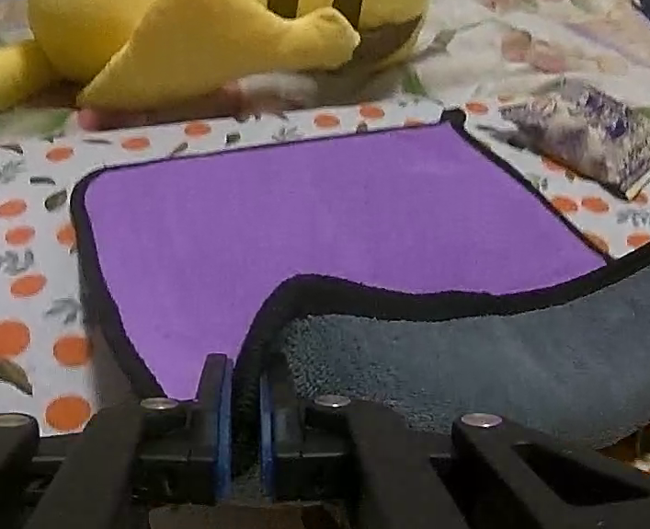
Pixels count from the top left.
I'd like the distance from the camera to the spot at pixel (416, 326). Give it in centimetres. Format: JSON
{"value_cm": 18.7}
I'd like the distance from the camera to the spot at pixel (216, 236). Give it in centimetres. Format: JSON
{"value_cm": 39.0}
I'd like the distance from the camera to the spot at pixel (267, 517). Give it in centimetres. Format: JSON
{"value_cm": 24.4}
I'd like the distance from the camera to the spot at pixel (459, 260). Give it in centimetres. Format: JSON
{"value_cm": 38.5}
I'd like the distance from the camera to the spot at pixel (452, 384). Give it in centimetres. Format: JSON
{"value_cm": 18.6}
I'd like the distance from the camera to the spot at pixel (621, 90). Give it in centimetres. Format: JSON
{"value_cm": 67.2}
